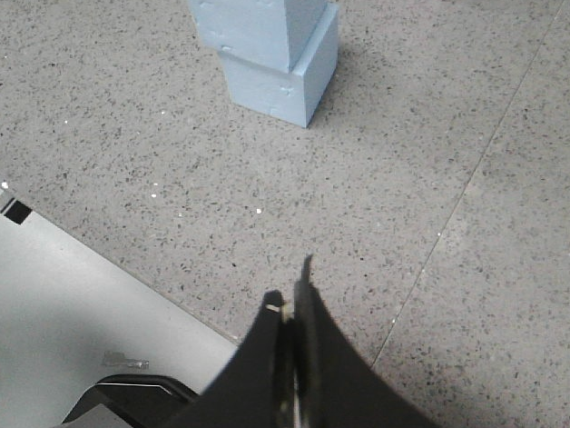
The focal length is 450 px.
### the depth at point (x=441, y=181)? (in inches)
11.8 inches

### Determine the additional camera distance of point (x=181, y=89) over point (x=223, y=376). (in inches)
10.3 inches

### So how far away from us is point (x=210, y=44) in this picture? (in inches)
10.8 inches

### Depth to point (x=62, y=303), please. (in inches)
40.5 inches

